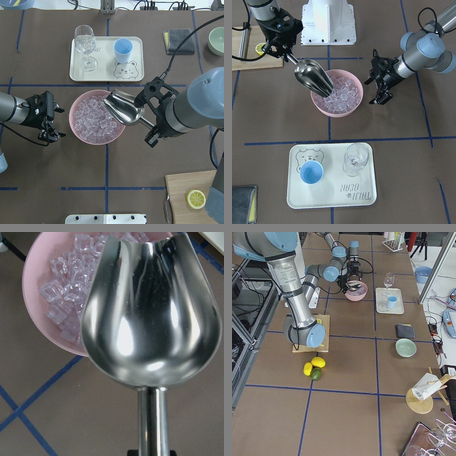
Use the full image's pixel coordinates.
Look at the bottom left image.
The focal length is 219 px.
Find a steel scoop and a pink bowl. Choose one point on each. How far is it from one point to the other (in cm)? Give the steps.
Steel scoop: at (151, 312), depth ≈ 13.0 cm
Pink bowl: at (29, 284), depth ≈ 28.2 cm
Offset across the image ≈ 15.7 cm
Depth offset = 28.2 - 13.0 = 15.2 cm
Total distance = √(offset across the image² + depth offset²) = √(15.7² + 15.2²) = 21.9 cm
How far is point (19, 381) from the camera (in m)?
0.356
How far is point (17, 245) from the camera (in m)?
0.386
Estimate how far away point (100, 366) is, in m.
0.126
